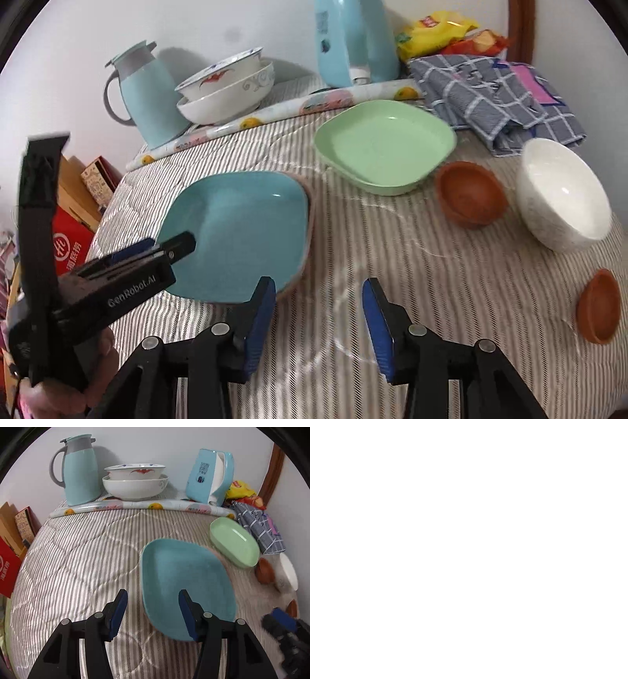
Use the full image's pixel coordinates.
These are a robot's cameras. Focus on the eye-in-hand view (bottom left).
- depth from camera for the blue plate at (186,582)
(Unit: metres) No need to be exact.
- Depth: 0.17 metres.
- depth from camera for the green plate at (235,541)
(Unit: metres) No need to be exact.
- Depth: 0.27 metres.
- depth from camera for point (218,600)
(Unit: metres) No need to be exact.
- Depth: 0.16 metres.
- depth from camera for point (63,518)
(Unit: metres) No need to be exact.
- Depth: 0.26 metres.
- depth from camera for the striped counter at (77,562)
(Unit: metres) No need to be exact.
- Depth: 0.19 metres.
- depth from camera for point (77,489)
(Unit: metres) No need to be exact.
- Depth: 0.25 metres.
